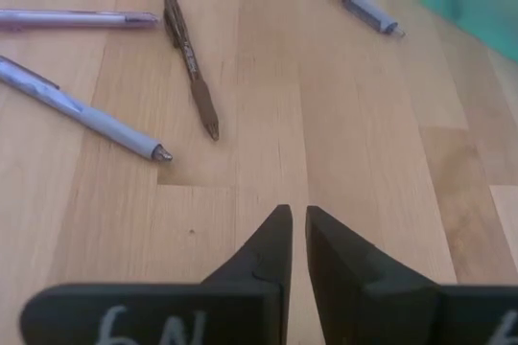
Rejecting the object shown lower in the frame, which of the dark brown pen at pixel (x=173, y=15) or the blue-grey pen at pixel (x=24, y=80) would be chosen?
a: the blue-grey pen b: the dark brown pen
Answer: b
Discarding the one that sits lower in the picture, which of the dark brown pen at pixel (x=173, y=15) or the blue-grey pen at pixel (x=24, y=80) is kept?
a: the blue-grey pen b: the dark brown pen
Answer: b
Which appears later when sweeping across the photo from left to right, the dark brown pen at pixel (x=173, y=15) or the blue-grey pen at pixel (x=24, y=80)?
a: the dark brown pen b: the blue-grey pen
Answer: a
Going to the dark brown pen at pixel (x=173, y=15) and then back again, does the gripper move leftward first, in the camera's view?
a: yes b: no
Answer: a
